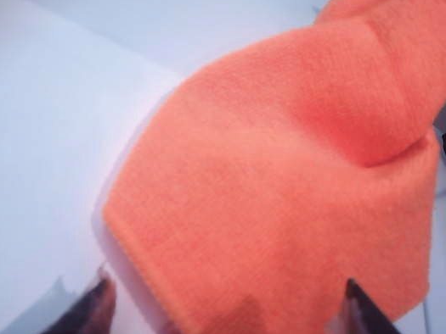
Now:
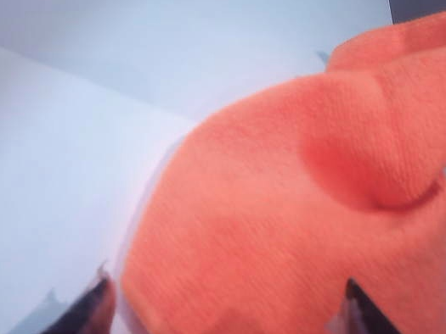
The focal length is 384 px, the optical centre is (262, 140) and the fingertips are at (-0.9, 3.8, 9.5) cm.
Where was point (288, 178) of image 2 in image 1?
[281, 132]
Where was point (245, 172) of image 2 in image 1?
[238, 124]
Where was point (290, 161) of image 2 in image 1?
[283, 115]
